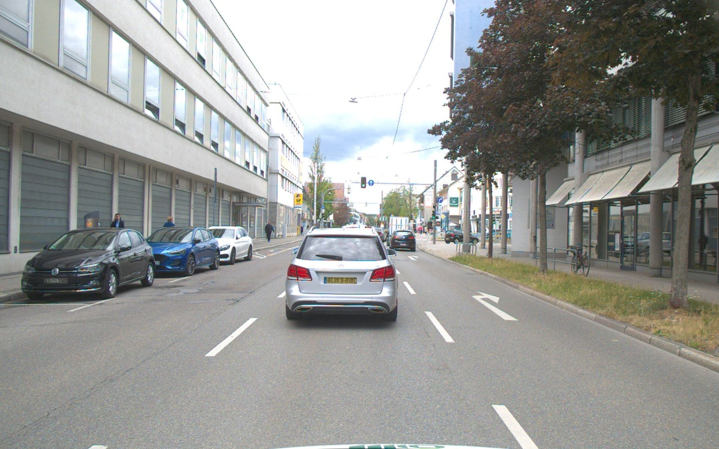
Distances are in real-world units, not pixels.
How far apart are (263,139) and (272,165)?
9564 mm

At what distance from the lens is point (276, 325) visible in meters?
9.43

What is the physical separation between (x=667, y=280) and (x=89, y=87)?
18960 millimetres

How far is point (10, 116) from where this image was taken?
15.4 meters

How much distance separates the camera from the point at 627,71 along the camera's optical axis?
13.3 meters

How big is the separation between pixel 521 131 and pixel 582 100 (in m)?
1.84

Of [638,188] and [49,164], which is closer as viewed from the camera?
[49,164]

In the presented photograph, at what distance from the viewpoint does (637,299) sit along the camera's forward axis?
1203 cm

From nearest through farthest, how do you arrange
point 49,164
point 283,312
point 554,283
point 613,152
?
point 283,312 < point 554,283 < point 49,164 < point 613,152

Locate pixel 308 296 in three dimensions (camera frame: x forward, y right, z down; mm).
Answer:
(8867, -834, 1056)

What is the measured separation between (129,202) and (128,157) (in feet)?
6.37

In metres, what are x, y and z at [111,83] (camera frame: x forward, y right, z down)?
(21.08, -8.84, -4.58)

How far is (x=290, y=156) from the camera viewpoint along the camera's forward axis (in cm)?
7065

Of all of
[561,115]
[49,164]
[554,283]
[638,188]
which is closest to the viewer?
[554,283]

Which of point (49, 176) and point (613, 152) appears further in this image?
point (613, 152)

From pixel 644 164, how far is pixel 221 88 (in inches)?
956

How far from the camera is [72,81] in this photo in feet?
58.8

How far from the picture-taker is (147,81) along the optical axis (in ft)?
80.5

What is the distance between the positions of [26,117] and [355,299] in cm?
1144

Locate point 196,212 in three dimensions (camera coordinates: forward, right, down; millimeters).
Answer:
(34817, -9755, -450)

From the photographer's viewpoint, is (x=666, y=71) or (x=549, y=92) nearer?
(x=666, y=71)

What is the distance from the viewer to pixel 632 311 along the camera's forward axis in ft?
36.0

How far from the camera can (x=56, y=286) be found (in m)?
12.2
